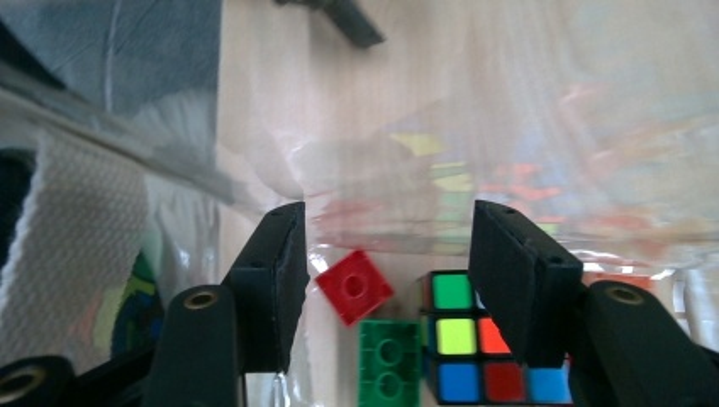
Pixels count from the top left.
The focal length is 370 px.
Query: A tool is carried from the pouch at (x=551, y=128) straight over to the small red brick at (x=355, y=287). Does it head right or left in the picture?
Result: left
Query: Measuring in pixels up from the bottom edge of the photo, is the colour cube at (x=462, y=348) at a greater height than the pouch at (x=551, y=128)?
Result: no
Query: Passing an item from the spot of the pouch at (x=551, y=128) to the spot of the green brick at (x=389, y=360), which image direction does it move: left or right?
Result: left
